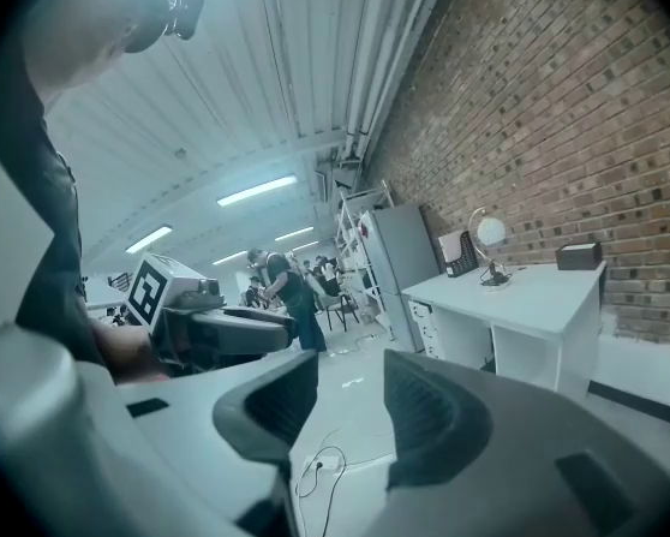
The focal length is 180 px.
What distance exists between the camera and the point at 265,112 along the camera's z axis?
1513mm

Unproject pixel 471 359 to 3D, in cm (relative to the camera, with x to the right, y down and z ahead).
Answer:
(102.9, 71.3, 108.9)

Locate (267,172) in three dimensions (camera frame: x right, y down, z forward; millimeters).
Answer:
(-1094, -1509, 2608)

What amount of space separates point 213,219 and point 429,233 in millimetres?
3924

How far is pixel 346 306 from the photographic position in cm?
338.6

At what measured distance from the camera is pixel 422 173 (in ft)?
4.874

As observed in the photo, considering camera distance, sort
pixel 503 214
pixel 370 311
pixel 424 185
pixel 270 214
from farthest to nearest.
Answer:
pixel 270 214 → pixel 370 311 → pixel 424 185 → pixel 503 214

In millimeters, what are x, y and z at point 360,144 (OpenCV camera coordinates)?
(300, -1552, 1989)

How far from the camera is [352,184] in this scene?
3.017 m

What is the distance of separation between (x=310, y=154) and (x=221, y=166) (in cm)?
129.4

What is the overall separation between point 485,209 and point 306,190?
336.9cm

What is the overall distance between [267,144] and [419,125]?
1.833 metres

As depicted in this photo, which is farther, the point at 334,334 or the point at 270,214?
the point at 270,214

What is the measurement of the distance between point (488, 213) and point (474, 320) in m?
0.789

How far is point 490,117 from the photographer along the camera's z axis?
0.624 m

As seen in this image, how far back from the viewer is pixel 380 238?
1634mm

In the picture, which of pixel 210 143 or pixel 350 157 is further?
pixel 350 157

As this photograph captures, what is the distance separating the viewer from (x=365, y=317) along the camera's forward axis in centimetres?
304.6

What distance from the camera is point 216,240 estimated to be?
3.875 meters

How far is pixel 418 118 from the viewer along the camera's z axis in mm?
1189

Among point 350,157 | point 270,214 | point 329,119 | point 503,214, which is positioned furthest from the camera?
point 270,214

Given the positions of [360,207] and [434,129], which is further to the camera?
[360,207]

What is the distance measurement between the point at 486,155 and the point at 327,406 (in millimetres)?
2200
